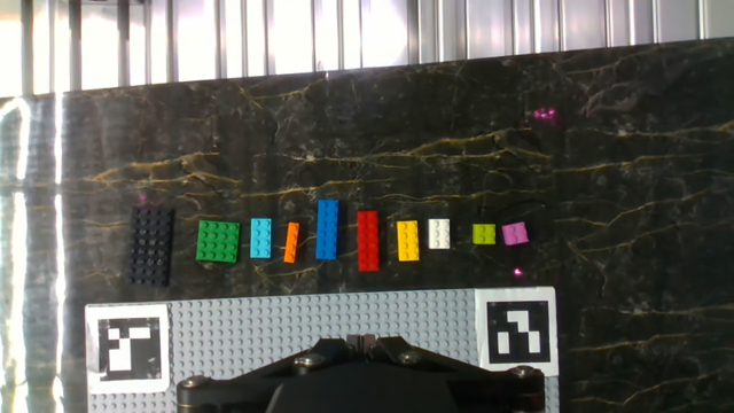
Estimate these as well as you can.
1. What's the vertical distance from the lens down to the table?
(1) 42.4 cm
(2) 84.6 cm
(1)
